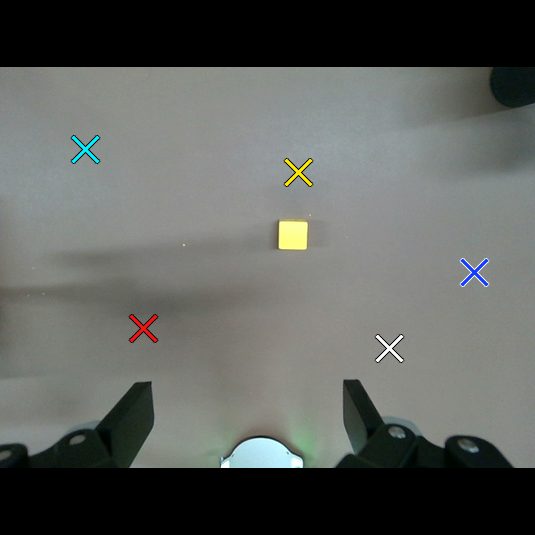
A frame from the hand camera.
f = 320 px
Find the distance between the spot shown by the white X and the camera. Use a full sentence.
The depth of the spot shown by the white X is 672 mm.
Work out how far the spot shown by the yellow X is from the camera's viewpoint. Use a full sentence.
Measured from the camera, the spot shown by the yellow X is 589 mm away.
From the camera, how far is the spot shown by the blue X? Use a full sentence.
The spot shown by the blue X sits 627 mm from the camera.
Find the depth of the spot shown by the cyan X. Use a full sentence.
Along the camera's viewing axis, the spot shown by the cyan X is 587 mm out.
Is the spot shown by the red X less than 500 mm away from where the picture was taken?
No
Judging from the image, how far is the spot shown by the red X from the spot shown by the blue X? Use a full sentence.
The vector from the spot shown by the red X to the spot shown by the blue X has a length of 677 mm.
